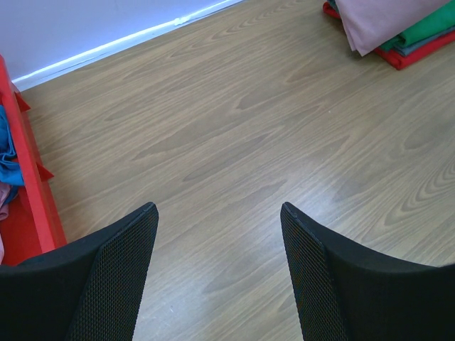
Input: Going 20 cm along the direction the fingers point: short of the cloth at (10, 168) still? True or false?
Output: False
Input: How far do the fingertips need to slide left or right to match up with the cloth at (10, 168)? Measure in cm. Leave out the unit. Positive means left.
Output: 27.9
